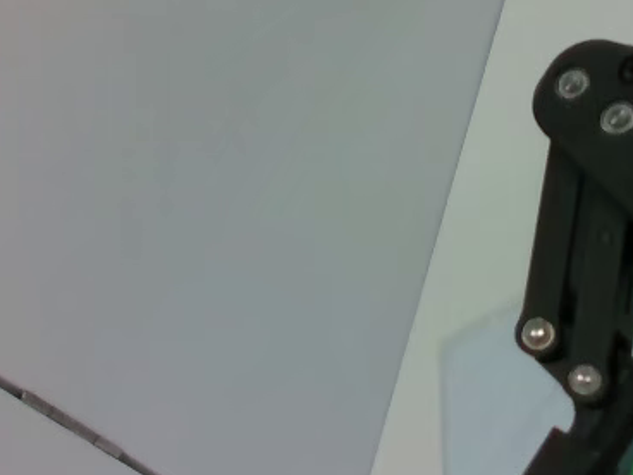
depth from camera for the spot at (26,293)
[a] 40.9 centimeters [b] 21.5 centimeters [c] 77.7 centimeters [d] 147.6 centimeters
[a] 40.9 centimeters
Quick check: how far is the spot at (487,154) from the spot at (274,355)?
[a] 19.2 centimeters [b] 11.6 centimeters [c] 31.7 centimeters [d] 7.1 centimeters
[a] 19.2 centimeters
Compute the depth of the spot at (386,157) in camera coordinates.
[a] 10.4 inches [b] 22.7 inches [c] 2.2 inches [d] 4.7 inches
[b] 22.7 inches
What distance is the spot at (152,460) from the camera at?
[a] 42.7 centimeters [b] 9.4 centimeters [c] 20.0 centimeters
[a] 42.7 centimeters
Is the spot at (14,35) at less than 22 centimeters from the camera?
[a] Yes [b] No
[b] No
